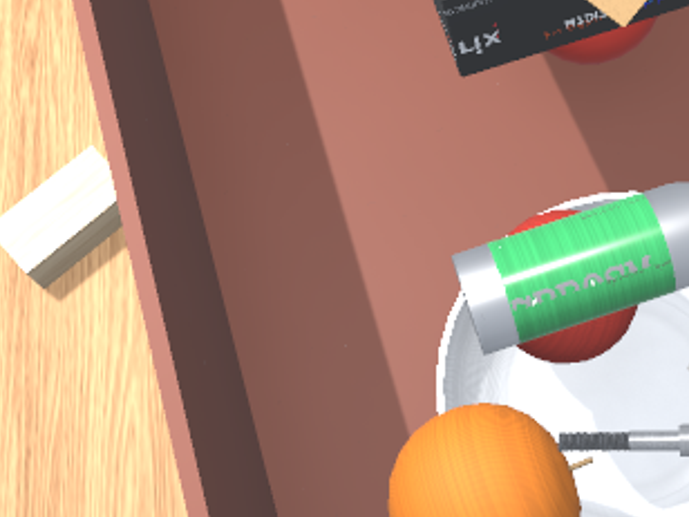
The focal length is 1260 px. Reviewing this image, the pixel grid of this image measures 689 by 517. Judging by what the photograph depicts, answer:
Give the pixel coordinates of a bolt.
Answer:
(631, 442)

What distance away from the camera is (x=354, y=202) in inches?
25.63

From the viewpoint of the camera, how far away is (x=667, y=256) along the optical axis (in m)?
0.478

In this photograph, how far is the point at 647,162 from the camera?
63.8cm

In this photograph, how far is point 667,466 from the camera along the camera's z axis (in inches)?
22.88

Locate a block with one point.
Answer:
(61, 220)

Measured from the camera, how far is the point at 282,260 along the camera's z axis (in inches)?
25.40

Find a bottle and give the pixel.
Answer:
(618,256)
